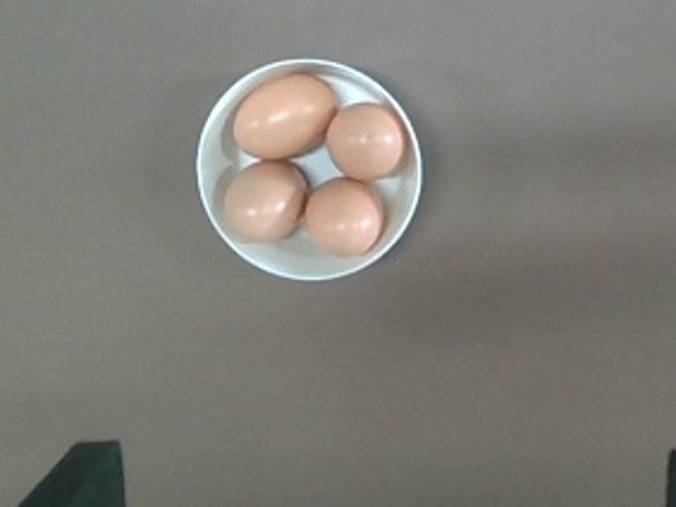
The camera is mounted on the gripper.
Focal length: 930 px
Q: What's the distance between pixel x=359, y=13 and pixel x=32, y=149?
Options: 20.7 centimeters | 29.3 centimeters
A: 20.7 centimeters
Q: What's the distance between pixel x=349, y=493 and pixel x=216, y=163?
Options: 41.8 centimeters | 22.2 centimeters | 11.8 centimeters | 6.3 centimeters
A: 22.2 centimeters
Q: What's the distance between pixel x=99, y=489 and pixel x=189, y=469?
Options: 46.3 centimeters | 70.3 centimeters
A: 46.3 centimeters
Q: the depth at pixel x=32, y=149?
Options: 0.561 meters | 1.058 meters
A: 0.561 meters
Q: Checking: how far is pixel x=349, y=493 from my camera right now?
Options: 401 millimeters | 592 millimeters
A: 592 millimeters
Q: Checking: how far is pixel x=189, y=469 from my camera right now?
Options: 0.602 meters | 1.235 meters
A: 0.602 meters
